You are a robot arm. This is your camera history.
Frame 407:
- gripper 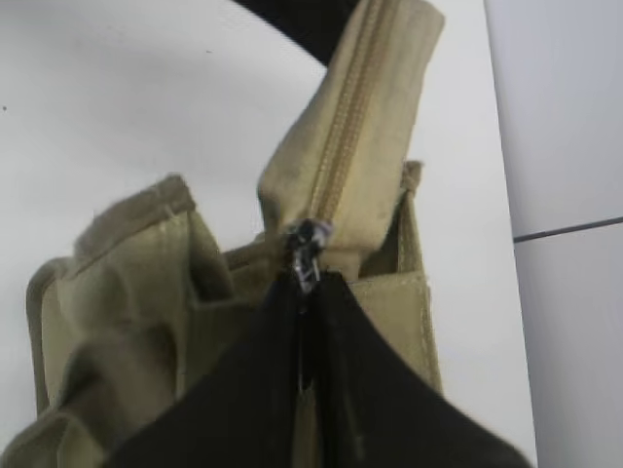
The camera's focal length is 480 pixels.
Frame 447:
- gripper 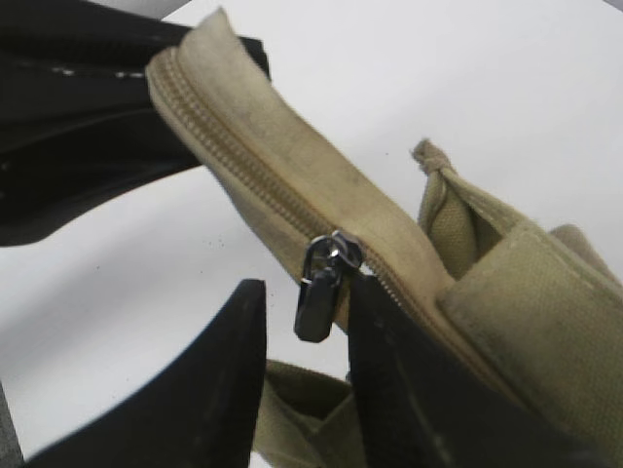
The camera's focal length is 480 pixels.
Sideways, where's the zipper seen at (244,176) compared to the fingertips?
14 millimetres to the left to line up with the zipper seen at (244,176).

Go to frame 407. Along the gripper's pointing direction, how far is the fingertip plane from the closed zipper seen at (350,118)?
Roughly 10 millimetres ahead of the tips.

